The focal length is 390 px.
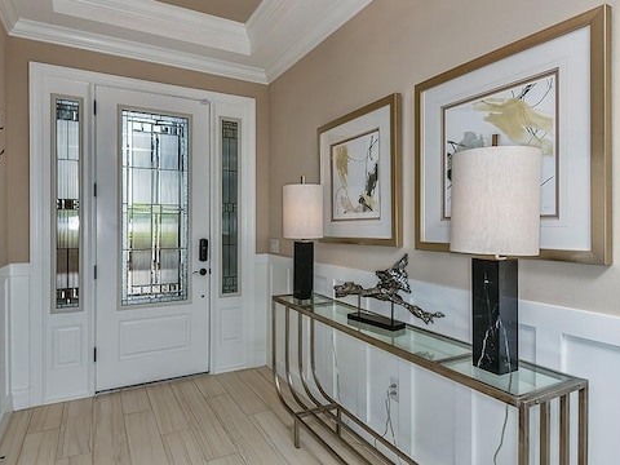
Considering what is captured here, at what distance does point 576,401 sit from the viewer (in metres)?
1.39

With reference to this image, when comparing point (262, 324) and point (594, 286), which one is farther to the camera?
point (262, 324)

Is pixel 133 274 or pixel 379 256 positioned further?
pixel 133 274

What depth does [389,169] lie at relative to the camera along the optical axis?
2.12 meters

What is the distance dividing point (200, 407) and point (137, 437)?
1.62 ft

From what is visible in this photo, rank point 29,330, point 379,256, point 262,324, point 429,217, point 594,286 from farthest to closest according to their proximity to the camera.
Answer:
1. point 262,324
2. point 29,330
3. point 379,256
4. point 429,217
5. point 594,286

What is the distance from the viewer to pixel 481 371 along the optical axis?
1364 millimetres

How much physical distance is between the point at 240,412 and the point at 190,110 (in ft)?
7.95

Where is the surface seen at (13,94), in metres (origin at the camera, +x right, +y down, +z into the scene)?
(-2.09, -0.97, 2.61)

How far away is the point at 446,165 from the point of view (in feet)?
5.90

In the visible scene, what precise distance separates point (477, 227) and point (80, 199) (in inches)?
109

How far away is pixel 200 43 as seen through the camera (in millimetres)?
3028

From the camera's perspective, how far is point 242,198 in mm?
3504

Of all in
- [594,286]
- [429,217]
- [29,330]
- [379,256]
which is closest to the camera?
[594,286]

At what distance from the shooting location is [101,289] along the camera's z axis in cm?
292

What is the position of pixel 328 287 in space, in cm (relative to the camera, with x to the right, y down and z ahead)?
(12, 38, 270)

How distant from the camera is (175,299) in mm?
3246

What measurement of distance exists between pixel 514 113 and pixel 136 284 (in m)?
2.81

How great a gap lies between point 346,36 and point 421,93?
0.86m

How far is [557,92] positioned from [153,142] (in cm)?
276

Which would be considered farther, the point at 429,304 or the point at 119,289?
the point at 119,289

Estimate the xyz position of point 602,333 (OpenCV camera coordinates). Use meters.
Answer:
(0.92, 0.32, 1.29)

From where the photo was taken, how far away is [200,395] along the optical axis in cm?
296
